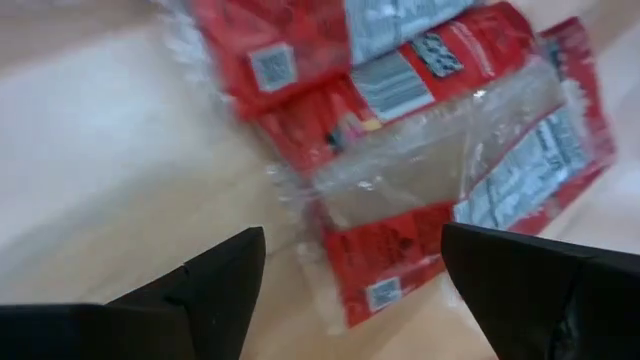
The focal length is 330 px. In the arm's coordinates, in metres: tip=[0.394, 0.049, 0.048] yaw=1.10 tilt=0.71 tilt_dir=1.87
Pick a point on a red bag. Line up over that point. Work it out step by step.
Red bag: pixel (385, 254)
Spot straight below the gripper: (332, 238)
Error right in the image: about 0.019 m
Error up in the image: about -0.007 m
Image right, in the arm's axes = (cos(yaw), sin(yaw)) = (cos(1.10), sin(1.10)) = (0.454, 0.891)
Image up, in the arm's axes = (-sin(yaw), cos(yaw)) = (-0.891, 0.454)
Move = error right * image right + error up * image up = 0.019 * (0.454, 0.891) + (-0.007) * (-0.891, 0.454) = (0.015, 0.014) m
New position = tip + move = (0.394, 0.049) + (0.015, 0.014) = (0.409, 0.063) m
Distance to move = sqrt(0.015^2 + 0.014^2) = 0.021 m
Lined up before moving (within 0.02 m)? 0.021 >= 0.02, so no
